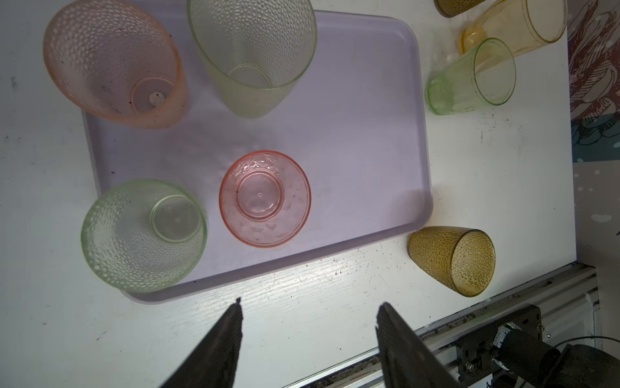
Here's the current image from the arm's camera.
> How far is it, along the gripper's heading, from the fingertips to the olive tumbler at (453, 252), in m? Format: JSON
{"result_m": 0.122}
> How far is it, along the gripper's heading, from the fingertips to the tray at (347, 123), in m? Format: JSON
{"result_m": 0.223}
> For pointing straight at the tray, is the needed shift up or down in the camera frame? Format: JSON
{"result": "up"}
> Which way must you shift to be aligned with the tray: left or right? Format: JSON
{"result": "right"}
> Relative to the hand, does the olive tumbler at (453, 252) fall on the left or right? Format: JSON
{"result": "right"}
